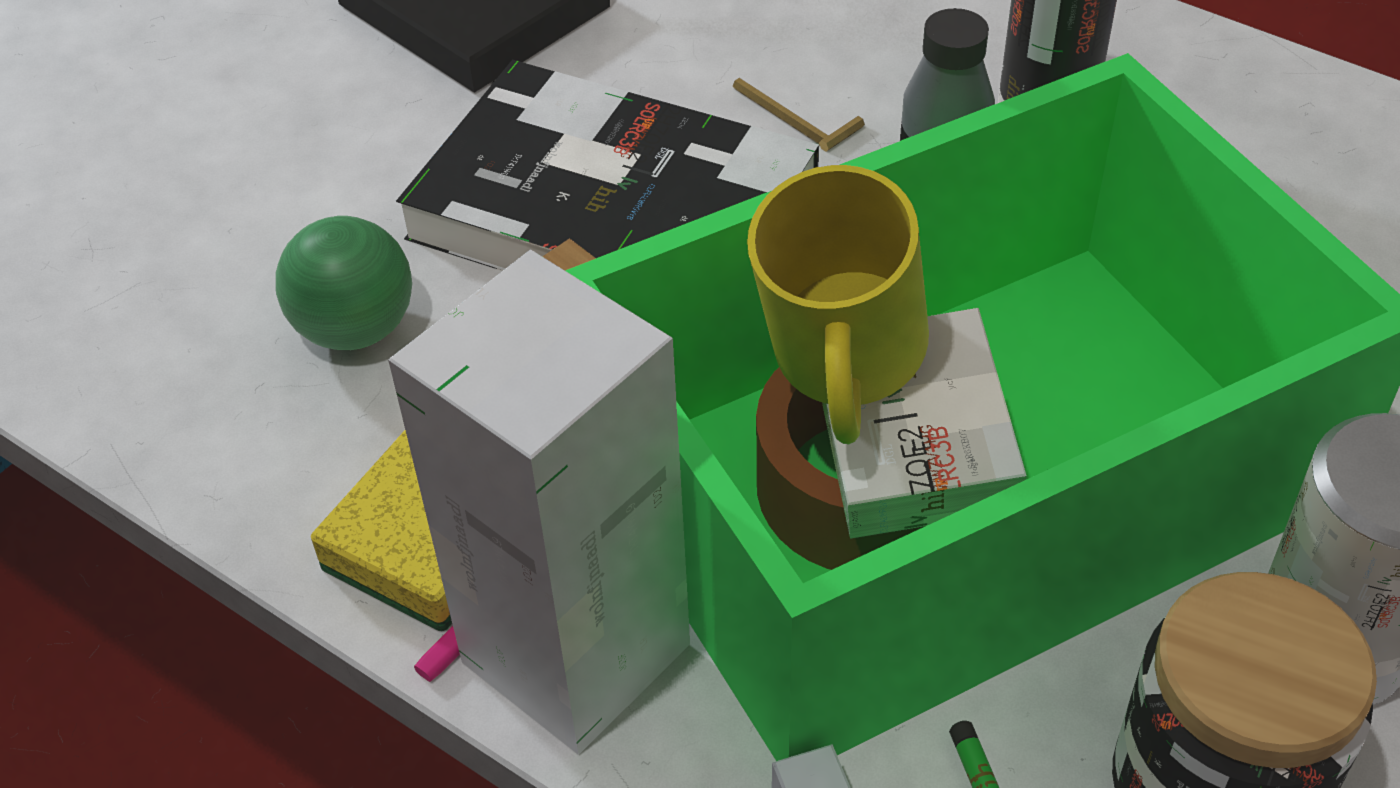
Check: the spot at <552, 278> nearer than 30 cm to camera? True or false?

false

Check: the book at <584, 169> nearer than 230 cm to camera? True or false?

true

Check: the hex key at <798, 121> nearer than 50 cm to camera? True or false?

false

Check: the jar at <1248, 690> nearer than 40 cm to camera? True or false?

false

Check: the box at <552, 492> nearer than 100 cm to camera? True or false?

true

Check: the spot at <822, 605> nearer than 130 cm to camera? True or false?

true

